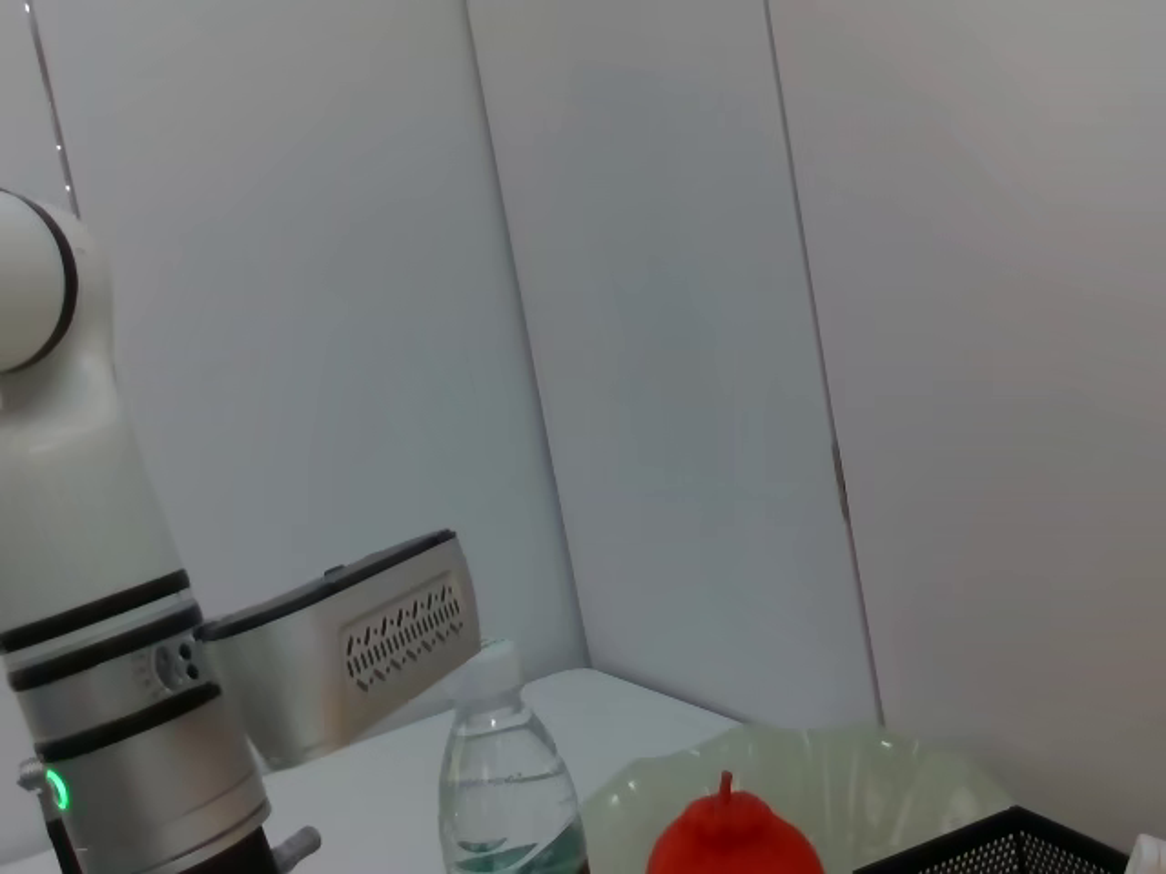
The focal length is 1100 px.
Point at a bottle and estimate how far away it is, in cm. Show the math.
Position in the image: (511, 785)
Edges: (443, 757), (562, 757)
Size in pixels = 562 - 443 = 119 px
Physical size ~ 5.0 cm
Distance = focal length * physical size / size in pixels = 1100 * 5.0 / 119 = 46.2 cm
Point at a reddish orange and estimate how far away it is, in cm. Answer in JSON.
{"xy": [731, 840], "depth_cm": 50.9}
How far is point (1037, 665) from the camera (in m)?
0.563
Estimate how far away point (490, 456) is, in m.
0.991
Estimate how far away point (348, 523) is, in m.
0.928
